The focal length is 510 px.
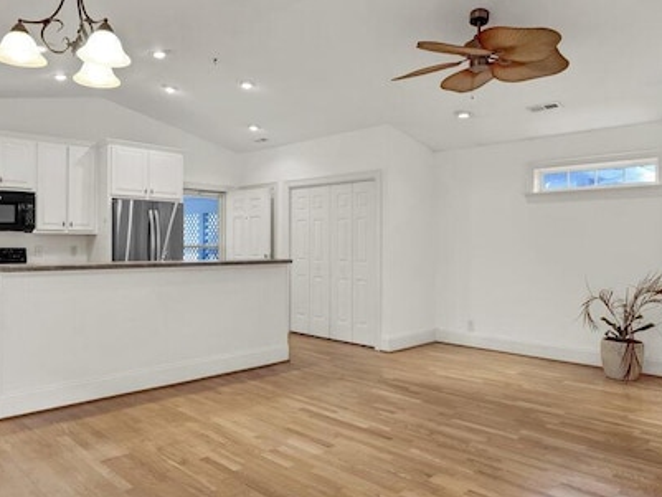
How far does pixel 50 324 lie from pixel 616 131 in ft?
18.5

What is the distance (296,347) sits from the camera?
20.3 ft

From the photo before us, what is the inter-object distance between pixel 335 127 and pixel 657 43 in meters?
3.38

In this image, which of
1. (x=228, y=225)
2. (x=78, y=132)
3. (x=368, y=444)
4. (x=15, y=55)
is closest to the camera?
(x=15, y=55)

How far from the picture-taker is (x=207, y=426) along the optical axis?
342 cm

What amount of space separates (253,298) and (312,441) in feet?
6.87

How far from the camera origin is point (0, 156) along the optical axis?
16.7 feet

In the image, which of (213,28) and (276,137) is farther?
(276,137)

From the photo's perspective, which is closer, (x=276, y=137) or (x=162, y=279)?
(x=162, y=279)

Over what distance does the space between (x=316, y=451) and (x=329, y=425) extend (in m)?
0.47

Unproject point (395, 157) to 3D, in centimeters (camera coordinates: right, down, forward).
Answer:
(75, -109, 615)

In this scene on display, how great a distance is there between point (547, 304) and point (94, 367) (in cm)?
476

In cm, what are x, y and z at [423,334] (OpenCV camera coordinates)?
(115, 109, 656)

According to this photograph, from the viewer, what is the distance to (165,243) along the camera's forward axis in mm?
6110

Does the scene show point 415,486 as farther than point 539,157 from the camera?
No

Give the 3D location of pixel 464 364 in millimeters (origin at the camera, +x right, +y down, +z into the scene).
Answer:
(1400, 1229, 5551)

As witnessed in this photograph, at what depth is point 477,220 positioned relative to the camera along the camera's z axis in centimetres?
644

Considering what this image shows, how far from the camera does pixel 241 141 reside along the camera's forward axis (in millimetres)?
7252

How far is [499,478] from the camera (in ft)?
9.31

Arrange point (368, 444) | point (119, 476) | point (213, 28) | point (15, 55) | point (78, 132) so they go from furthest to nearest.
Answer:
point (78, 132) > point (213, 28) > point (368, 444) > point (119, 476) > point (15, 55)

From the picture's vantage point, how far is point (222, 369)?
477 centimetres

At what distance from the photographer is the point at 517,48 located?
117 inches

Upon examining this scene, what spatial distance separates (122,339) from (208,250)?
385cm
